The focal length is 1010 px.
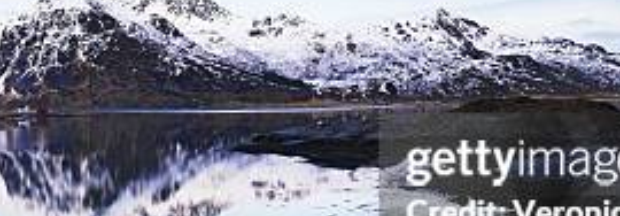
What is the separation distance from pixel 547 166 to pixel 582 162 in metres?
4.50

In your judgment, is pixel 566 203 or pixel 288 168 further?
pixel 288 168

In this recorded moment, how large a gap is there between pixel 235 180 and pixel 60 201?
1392 cm

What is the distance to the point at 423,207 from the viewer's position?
51358 mm

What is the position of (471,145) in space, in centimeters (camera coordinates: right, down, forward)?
(1270, 299, 8045)

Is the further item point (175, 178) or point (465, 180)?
point (175, 178)

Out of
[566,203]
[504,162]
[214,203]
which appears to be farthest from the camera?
[504,162]

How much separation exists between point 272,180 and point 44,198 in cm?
1554

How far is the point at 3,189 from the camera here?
68.5m

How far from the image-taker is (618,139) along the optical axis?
253ft

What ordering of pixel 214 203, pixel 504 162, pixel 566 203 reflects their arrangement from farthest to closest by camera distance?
pixel 504 162
pixel 214 203
pixel 566 203

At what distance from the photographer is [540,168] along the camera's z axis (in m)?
62.1

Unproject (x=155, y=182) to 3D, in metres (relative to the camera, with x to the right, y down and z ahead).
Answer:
(-11.11, 5.35, 71.78)

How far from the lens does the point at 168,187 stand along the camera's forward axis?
68107 millimetres

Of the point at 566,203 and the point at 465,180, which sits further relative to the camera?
the point at 465,180

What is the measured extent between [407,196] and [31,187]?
94.5 ft

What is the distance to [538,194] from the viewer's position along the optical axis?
2021 inches

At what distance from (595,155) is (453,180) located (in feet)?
33.6

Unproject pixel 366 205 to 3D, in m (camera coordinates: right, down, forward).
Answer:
(2.90, 5.08, 52.79)

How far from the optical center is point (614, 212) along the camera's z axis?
44.7m

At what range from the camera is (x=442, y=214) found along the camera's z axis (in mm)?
48352

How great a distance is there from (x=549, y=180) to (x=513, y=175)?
482 centimetres

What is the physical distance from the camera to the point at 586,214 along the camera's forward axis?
4515cm
